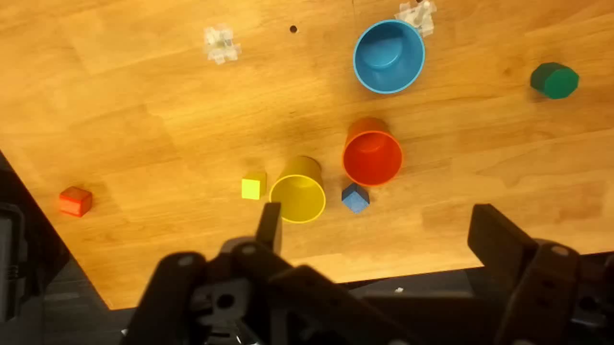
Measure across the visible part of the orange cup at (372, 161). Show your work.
Real size ≈ 9.2 cm
Edge pixels: (372, 118), (372, 185)
Size in pixels = 185 - 118 = 67 px
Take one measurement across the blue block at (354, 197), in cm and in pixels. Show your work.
Real size ≈ 4.3 cm
Edge pixels: (345, 188), (365, 208)
Size in pixels = √((365 - 345)² + (208 - 188)²) = 28 px
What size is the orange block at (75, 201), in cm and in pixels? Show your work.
Real size ≈ 4.8 cm
Edge pixels: (72, 216), (78, 187)
Size in pixels = √((78 - 72)² + (216 - 187)²) = 30 px
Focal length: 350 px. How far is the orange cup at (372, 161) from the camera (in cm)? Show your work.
Depth = focal length × real size / size in pixels = 350 × 9.2 / 67 = 48.1 cm
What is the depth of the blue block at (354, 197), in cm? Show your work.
Depth = focal length × real size / size in pixels = 350 × 4.3 / 28 = 53.8 cm
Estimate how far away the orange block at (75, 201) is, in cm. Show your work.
Depth = focal length × real size / size in pixels = 350 × 4.8 / 30 = 56.0 cm
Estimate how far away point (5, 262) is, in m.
1.097
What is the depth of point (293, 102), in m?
0.503
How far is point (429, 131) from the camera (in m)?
0.507
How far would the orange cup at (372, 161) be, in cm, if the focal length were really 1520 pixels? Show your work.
Depth = focal length × real size / size in pixels = 1520 × 9.2 / 67 = 208.7 cm
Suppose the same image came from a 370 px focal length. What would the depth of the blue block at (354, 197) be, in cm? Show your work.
Depth = focal length × real size / size in pixels = 370 × 4.3 / 28 = 56.8 cm
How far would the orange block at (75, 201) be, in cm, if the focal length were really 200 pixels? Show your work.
Depth = focal length × real size / size in pixels = 200 × 4.8 / 30 = 32.0 cm
